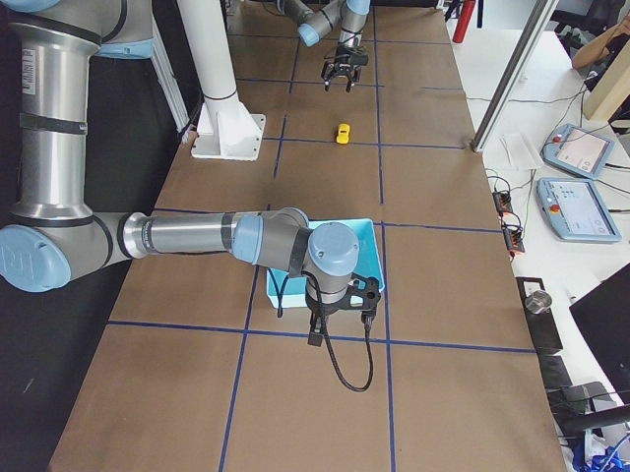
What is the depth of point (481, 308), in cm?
106.4
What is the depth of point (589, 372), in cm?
105.9
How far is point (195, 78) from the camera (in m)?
1.254
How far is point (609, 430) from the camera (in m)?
0.947
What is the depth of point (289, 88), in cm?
168.7
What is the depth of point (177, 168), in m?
1.387
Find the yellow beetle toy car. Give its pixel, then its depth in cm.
(344, 129), 146.4 cm
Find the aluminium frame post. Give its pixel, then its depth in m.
(540, 15), 1.016 m
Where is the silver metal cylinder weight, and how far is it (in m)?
(537, 302), 1.086 m
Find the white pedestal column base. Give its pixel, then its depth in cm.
(225, 127), 137.1 cm
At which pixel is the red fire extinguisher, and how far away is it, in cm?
(465, 17), 201.1 cm
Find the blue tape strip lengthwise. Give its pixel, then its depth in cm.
(377, 84), 170.8 cm
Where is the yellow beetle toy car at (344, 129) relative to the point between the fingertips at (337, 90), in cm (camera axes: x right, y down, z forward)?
3.2, 12.8, 7.0
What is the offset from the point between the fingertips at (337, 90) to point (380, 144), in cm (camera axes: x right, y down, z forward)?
17.8, 18.8, 6.8
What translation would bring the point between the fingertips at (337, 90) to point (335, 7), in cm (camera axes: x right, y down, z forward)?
-1.5, -23.6, -13.8
